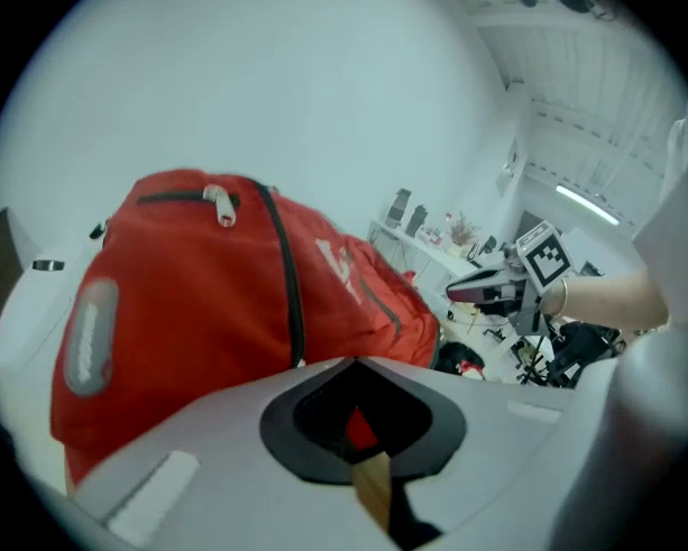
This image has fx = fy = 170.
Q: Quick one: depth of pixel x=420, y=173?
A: Somewhere near 1067 mm.
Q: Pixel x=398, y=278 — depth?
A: Estimated at 350 mm.
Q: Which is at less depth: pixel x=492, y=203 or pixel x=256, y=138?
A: The closer one is pixel x=256, y=138.
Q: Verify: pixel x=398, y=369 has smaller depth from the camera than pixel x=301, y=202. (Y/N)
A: Y
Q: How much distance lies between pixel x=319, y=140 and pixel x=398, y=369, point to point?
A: That's roughly 937 mm.
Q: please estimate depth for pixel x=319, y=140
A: About 688 mm.
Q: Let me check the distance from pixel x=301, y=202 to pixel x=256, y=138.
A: Straight line: 372 mm.
